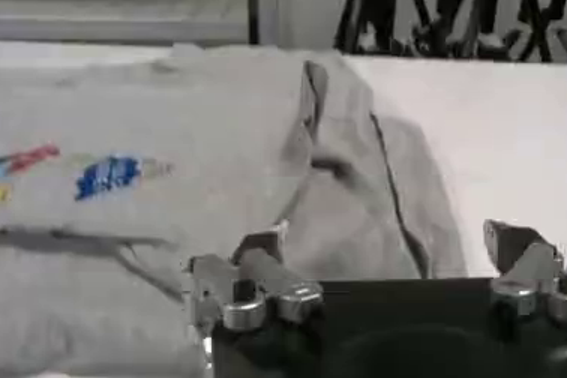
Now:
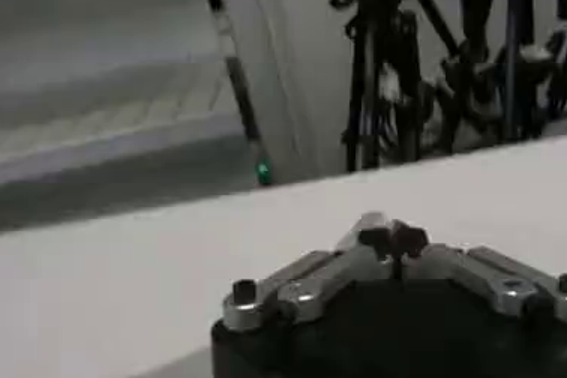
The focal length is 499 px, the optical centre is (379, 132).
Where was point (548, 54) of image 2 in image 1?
[502, 45]
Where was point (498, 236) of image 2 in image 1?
[404, 90]
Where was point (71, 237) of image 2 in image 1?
[135, 52]
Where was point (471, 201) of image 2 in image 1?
[395, 76]
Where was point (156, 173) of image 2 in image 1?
hidden
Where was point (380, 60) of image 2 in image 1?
[364, 15]
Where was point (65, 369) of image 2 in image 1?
[145, 99]
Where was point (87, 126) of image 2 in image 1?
[117, 11]
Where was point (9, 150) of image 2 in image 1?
[51, 14]
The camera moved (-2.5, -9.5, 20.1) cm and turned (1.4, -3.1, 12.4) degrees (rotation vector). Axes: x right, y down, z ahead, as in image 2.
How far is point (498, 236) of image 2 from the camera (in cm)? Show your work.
Match in image 1: (404, 90)
Lens distortion: small
Without the rotation = (404, 90) rotated by (-1.4, 3.1, -12.4) degrees = (423, 95)
Parallax in y = 95 - 236 = -141 px
Pixels from centre = 95 - 132 = -37 px
Depth = (focal length * move down - pixels from centre * move ahead) / parallax = (499 * (-9.5) - (-37) * 20.1) / (-141) = (-4740.5 - (-743.7)) / (-141) = -3996.8 / (-141) = 28.3 cm
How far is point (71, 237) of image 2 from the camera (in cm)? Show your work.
Match in image 1: (135, 52)
Lens distortion: small
Without the rotation = (135, 52) rotated by (-1.4, 3.1, -12.4) degrees = (158, 116)
Parallax in y = 116 - 237 = -121 px
Pixels from centre = 116 - 132 = -16 px
Depth = (focal length * move down - pixels from centre * move ahead) / parallax = (499 * (-9.5) - (-16) * 20.1) / (-121) = (-4740.5 - (-321.6)) / (-121) = -4418.9 / (-121) = 36.5 cm
